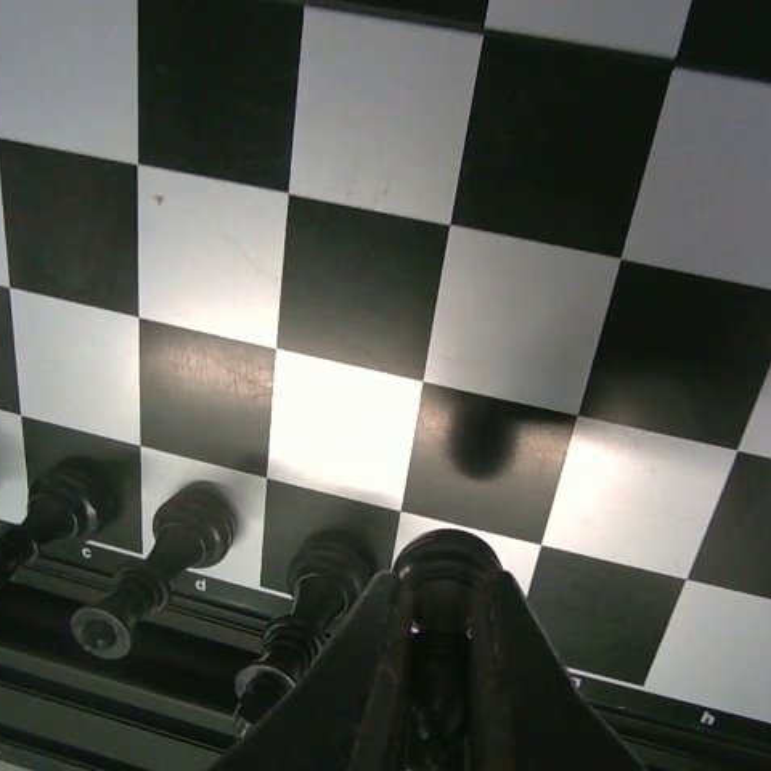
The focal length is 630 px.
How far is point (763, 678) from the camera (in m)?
0.139
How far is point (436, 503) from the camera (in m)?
0.137
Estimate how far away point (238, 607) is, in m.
0.159
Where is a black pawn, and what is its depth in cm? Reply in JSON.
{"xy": [193, 526], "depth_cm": 14.1}
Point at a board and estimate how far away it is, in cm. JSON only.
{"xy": [575, 285], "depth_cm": 11.6}
